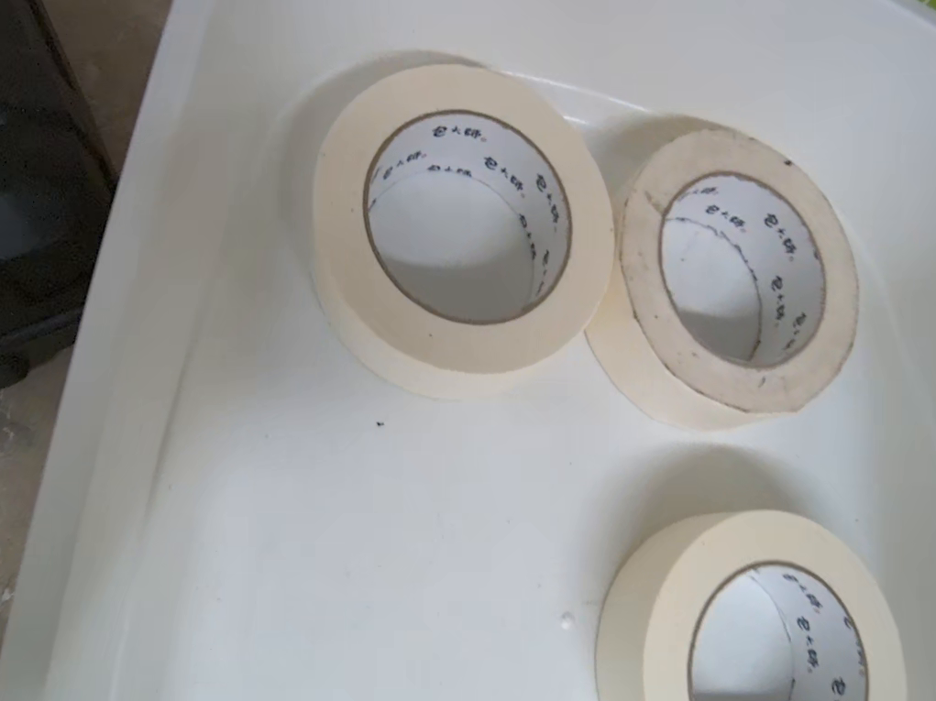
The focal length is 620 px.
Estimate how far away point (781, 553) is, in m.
0.238
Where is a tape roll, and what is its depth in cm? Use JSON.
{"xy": [416, 189], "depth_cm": 26.4}
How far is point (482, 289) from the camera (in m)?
0.265
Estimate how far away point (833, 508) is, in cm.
29.0
